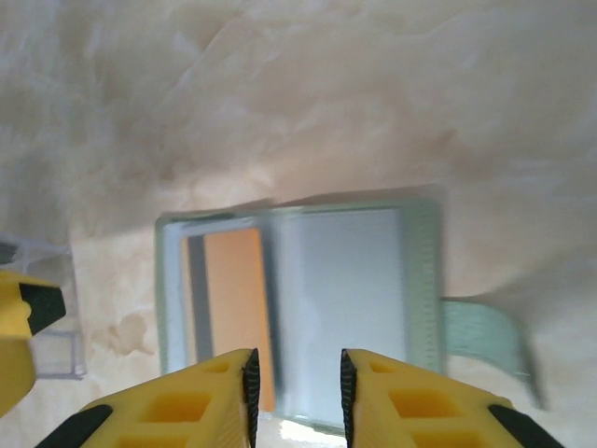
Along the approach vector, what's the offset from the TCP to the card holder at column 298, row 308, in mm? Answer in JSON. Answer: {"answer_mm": 71}
